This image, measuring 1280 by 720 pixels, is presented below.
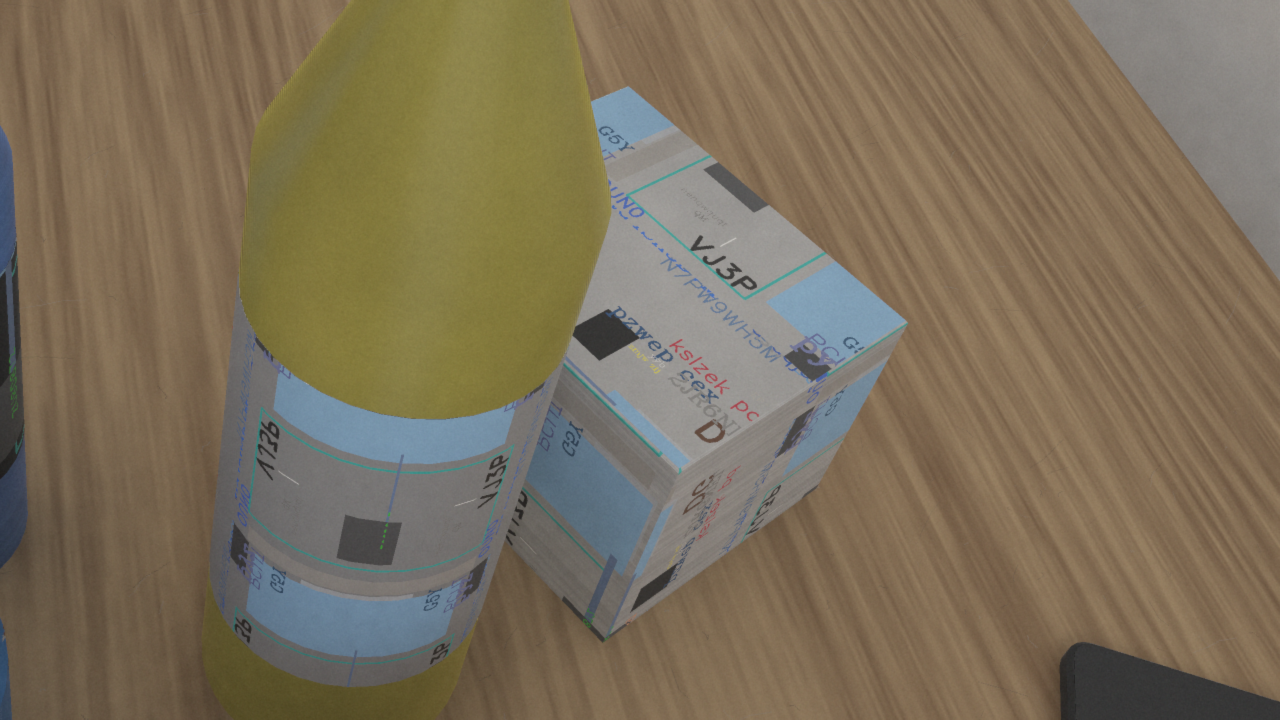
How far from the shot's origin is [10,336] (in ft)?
1.269

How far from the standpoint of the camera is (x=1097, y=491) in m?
0.582

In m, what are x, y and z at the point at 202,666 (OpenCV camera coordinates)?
(-0.125, 0.087, 0.439)

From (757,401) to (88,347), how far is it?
22.4 cm

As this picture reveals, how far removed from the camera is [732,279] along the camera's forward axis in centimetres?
47.5

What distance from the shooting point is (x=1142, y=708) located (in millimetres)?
506

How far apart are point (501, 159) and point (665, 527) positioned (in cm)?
17.8

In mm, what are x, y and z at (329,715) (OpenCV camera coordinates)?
(-83, 95, 412)

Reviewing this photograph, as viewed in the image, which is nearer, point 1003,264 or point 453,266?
point 453,266

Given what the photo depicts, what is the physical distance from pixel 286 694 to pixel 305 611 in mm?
41

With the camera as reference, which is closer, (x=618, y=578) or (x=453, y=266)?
(x=453, y=266)

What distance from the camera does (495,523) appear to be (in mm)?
376

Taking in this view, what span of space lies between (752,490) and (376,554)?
159mm

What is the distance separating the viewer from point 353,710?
41.1cm

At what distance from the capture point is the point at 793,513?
1.755ft

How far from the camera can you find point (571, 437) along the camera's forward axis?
44.5cm

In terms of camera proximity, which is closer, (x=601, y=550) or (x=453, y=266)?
(x=453, y=266)

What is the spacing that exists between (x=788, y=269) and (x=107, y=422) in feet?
0.724

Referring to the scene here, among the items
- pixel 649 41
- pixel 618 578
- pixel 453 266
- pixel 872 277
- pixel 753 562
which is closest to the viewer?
pixel 453 266

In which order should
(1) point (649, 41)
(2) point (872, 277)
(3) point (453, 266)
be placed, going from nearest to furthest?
1. (3) point (453, 266)
2. (2) point (872, 277)
3. (1) point (649, 41)

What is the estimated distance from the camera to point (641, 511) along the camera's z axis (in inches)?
17.16

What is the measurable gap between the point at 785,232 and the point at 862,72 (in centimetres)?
26.2

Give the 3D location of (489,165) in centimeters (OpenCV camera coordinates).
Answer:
(-2.8, -3.7, 29.0)
